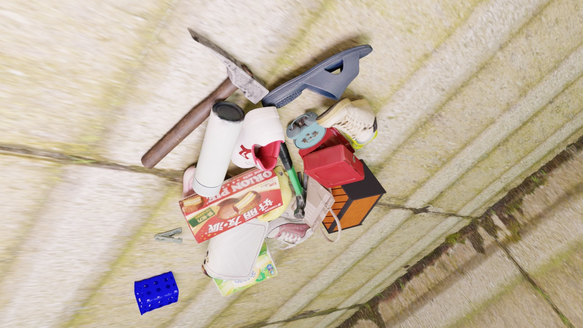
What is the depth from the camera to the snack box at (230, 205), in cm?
101.8
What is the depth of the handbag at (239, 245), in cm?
118.9
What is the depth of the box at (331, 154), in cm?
115.2
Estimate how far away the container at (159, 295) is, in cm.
129.1
